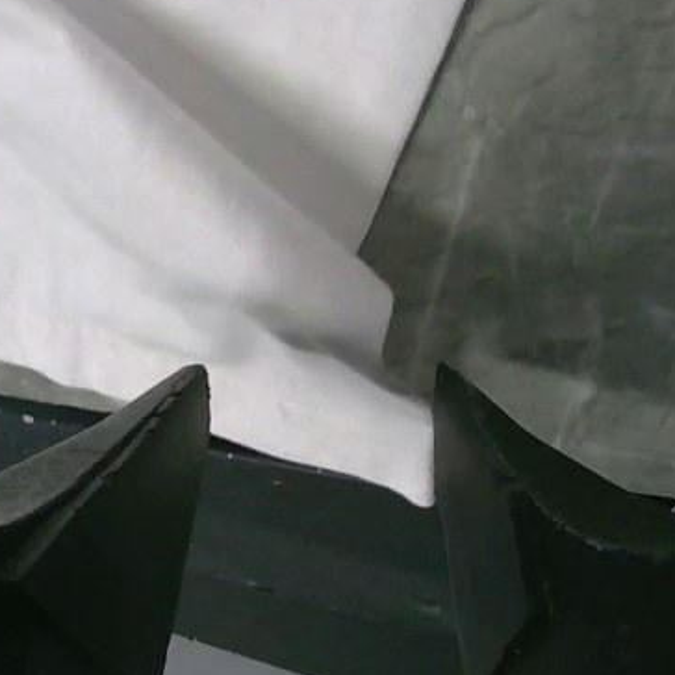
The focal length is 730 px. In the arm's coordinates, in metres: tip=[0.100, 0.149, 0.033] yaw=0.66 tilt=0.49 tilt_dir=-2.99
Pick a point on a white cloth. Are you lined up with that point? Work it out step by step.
White cloth: at (104, 89)
Where the gripper would land: (349, 343)
Gap right in the image ~ -0.053 m
Gap up in the image ~ 0.049 m
Image right, in the arm's axes = (cos(yaw), sin(yaw)) = (cos(0.66), sin(0.66)) = (0.790, 0.613)
Image up, in the arm's axes = (-sin(yaw), cos(yaw)) = (-0.613, 0.790)
Move = gap right * image right + gap up * image up = -0.053 * (0.790, 0.613) + 0.049 * (-0.613, 0.790) = (-0.072, 0.006) m
Goal = tip + move = (0.100, 0.149) + (-0.072, 0.006) = (0.028, 0.155) m
Distance to move = sqrt((-0.072)**2 + 0.006**2) = 0.072 m
Lined up (within 0.02 m)? 0.072 >= 0.02, so no
